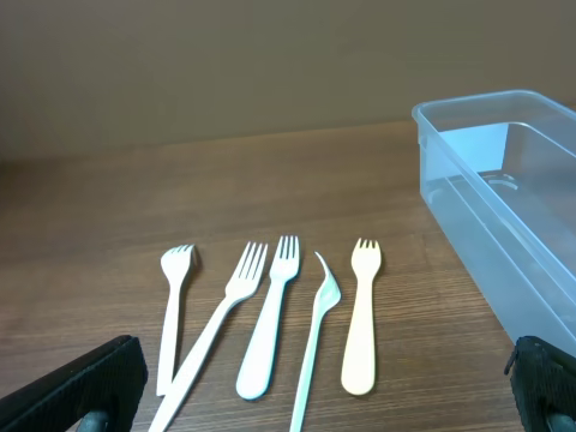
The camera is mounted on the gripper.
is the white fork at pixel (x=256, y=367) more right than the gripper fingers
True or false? false
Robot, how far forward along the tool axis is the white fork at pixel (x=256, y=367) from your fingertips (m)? Close to 0.128 m.
